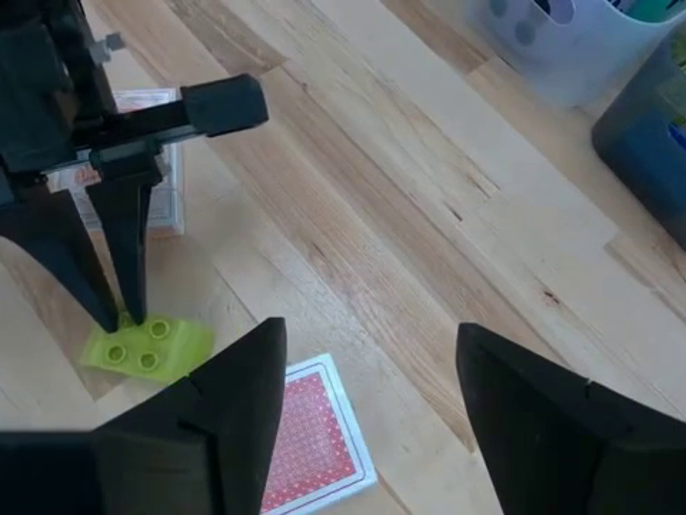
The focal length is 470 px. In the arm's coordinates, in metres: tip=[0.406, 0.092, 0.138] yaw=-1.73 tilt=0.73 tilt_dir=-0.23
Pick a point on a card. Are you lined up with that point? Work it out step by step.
Card: pixel (323, 471)
Going straight down, the gripper lands at: (333, 392)
Error right in the picture ≈ -0.004 m
Error up in the picture ≈ -0.036 m
Picture right, in the arm's axes = (cos(yaw), sin(yaw)) = (cos(-1.73), sin(-1.73)) = (-0.159, -0.987)
Picture up, in the arm's axes = (-sin(yaw), cos(yaw)) = (0.987, -0.159)
Move = error right × picture right + error up × picture up = -0.004 × (-0.159, -0.987) + (-0.036) × (0.987, -0.159) = (-0.035, 0.010) m
Target = tip + move = (0.406, 0.092) + (-0.035, 0.010) = (0.371, 0.102) m
Distance to move = √((-0.035)² + 0.010²) = 0.036 m
Lined up (within 0.02 m)? 0.036 ≥ 0.02, so no
